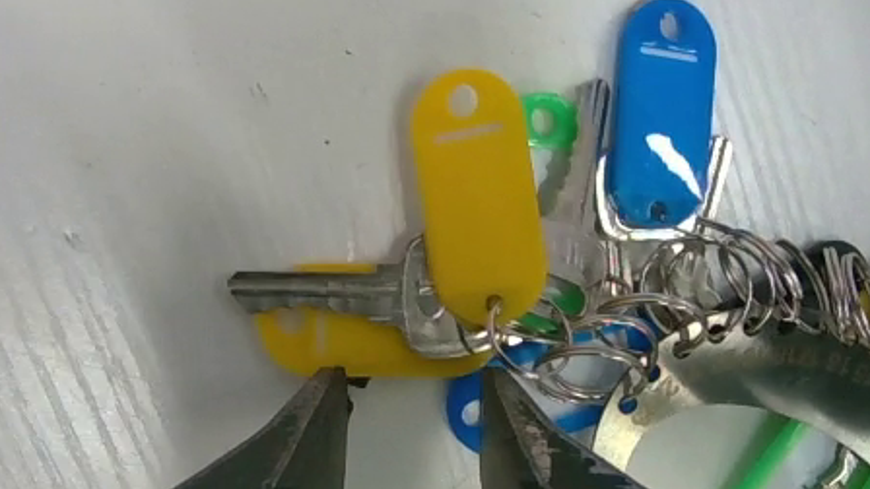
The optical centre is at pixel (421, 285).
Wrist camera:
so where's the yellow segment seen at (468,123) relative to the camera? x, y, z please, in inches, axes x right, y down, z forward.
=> (0.4, -1.2, 5.8)
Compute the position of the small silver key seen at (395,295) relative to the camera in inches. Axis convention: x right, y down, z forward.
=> (-0.2, 0.1, 5.8)
